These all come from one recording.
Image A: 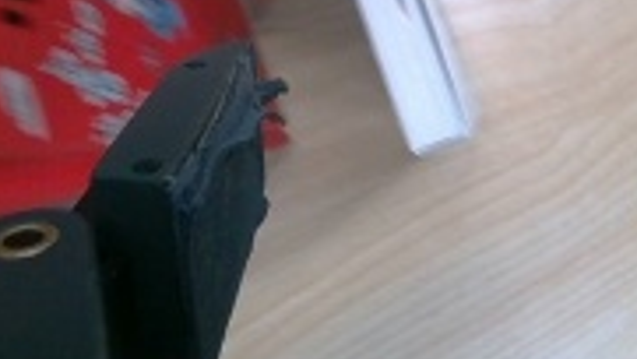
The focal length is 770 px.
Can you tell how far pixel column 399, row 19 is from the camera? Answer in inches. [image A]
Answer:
Approximately 7.4 inches.
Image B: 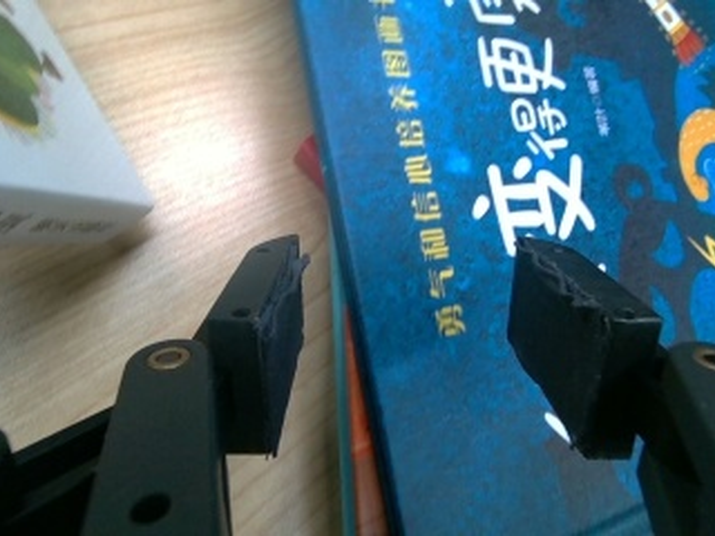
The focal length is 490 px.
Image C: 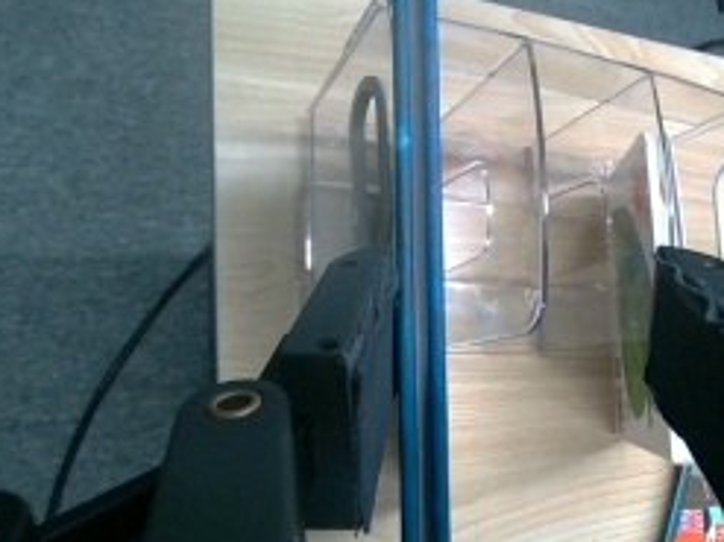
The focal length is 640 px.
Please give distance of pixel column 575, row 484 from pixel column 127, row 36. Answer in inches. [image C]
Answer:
36.9 inches or so.
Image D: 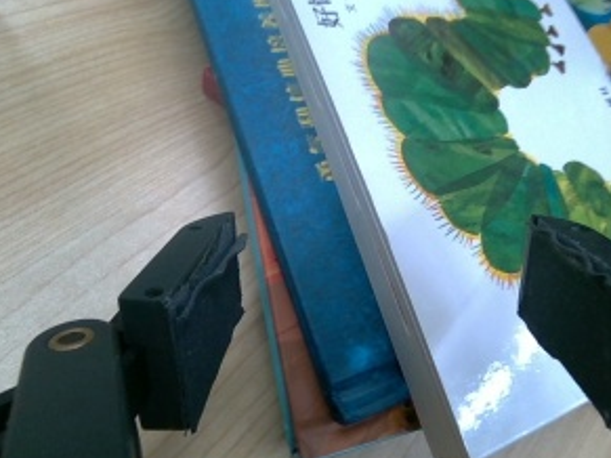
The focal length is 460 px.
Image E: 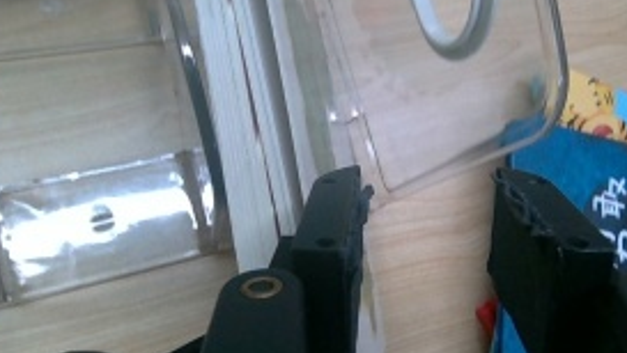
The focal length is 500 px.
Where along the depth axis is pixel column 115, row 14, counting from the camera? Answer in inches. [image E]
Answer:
Close to 9.6 inches.
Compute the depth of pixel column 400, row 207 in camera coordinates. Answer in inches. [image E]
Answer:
Close to 9.8 inches.
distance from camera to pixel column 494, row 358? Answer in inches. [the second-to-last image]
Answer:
The depth is 3.8 inches.
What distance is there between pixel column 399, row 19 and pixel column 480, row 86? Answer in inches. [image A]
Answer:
~5.7 inches
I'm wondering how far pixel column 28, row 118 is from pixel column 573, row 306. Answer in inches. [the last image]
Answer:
It comes to 8.8 inches.
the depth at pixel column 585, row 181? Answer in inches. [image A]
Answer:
That's 13.2 inches.
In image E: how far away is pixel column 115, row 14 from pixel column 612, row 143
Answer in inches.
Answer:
That's roughly 10.0 inches.
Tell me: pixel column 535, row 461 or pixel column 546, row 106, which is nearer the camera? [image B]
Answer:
pixel column 535, row 461
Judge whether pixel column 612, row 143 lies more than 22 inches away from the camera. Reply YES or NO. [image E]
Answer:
NO
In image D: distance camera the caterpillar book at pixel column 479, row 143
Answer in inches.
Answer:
About 5.2 inches from the camera.
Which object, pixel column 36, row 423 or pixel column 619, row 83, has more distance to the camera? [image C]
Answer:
pixel column 36, row 423
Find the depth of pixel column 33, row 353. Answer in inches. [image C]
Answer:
Maybe 36.2 inches.
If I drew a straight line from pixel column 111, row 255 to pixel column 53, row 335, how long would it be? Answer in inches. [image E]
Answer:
~1.5 inches
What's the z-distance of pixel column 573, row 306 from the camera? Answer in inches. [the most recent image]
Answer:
It's about 2.9 inches away.
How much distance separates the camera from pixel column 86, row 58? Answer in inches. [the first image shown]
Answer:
About 7.1 inches from the camera.
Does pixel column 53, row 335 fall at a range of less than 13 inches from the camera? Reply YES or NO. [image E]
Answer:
YES
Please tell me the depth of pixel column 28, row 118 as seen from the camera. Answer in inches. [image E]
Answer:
Depth: 8.9 inches.
